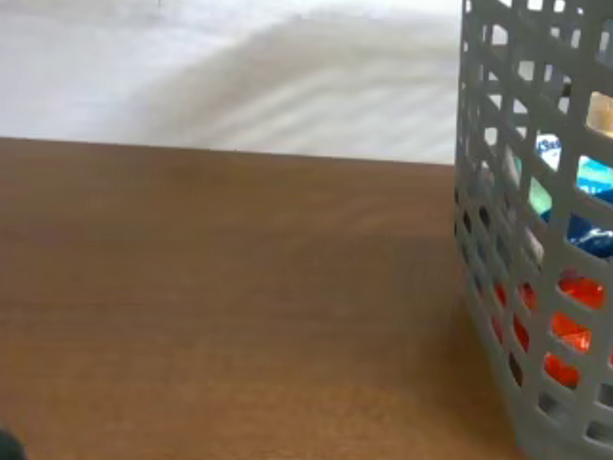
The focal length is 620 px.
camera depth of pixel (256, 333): 0.385 m
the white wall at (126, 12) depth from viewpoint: 0.568 m
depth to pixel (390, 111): 0.600 m
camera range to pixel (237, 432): 0.317 m
